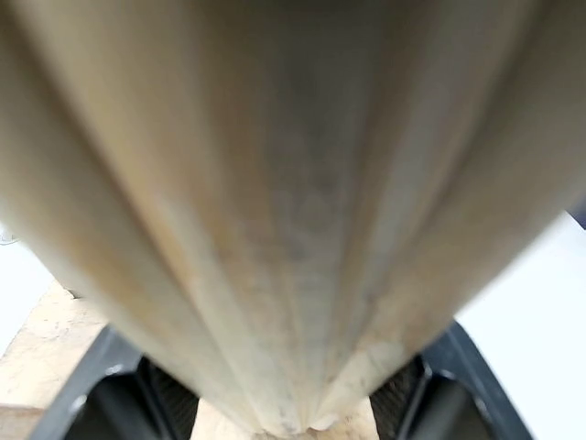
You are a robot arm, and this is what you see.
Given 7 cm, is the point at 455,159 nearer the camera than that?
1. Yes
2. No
2. No
